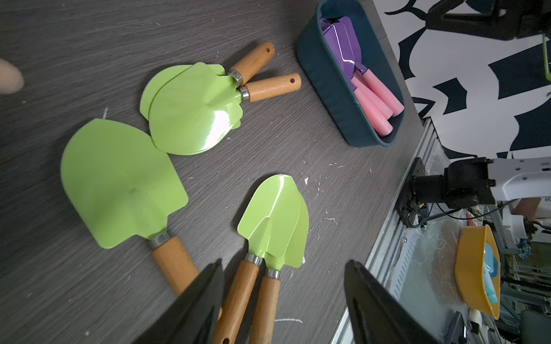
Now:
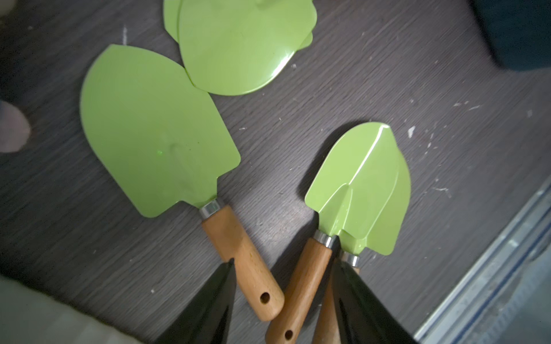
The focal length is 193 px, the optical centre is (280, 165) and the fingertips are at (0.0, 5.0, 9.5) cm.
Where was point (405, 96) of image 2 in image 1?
[299, 159]
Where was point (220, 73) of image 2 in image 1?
[177, 140]
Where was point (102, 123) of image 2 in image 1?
[76, 172]
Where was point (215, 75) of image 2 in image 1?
[173, 141]
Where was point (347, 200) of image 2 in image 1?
[268, 228]
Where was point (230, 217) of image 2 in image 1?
[178, 244]
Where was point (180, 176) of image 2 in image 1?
[137, 214]
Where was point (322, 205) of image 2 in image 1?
[250, 233]
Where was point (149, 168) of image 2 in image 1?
[110, 207]
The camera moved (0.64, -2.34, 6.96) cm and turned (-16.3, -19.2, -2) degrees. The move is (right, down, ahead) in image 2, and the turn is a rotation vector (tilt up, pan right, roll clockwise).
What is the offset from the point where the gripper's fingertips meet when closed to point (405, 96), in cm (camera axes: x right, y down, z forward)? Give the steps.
Same point in image 1: (299, 159)
Lens distortion: small
Corrected for the turn = (299, 159) rotated by (16.3, 19.2, 2) degrees = (374, 100)
Shift in x = 374 − 405 = -31 px
Pixels from centre = 374 − 280 = 94 px
Depth = (focal length × move right − pixels from centre × move ahead) / shift = (193 × 0.64 − 94 × 6.96) / (-31) = (123.52 − 654.24) / (-31) = -530.72 / (-31) = 17.1 cm
Right of the camera ≈ 11.1 cm
Down from the camera ≈ -5.7 cm
Offset = (right, down, depth) − fingertips = (11.1, -5.7, 17.1) − (0.0, 5.0, 9.5) = (11.1, -10.7, 7.6) cm
Between the fingers? no
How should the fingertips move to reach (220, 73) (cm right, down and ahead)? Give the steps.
Same point in image 1: (177, 140)
Lens distortion: small
Corrected for the turn = (177, 140) rotated by (16.3, 19.2, 2) degrees = (247, 84)
Shift in x = 247 − 220 = 27 px
Pixels from centre = 247 − 280 = -33 px
Depth = (focal length × move right − pixels from centre × move ahead) / shift = (193 × 0.64 − (-33) × 6.96) / 27 = (123.52 − (-229.68)) / 27 = 353.2 / 27 = 13.1 cm
Right of the camera ≈ -4.0 cm
Down from the camera ≈ -5.8 cm
Offset = (right, down, depth) − fingertips = (-4.0, -5.8, 13.1) − (0.0, 5.0, 9.5) = (-4.0, -10.8, 3.6) cm
Between the fingers? no
